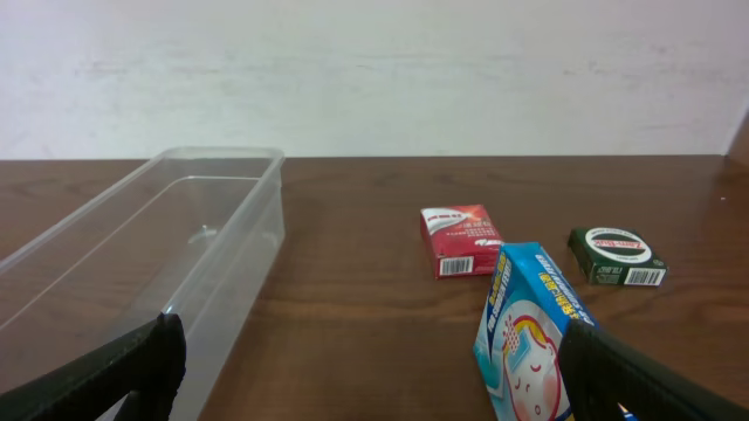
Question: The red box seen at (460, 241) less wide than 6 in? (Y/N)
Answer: Y

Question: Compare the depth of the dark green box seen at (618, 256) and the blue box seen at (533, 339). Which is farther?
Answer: dark green box

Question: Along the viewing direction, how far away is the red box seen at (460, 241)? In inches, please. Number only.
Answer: 14.0

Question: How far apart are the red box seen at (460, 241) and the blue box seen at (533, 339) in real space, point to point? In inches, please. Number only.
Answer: 6.3

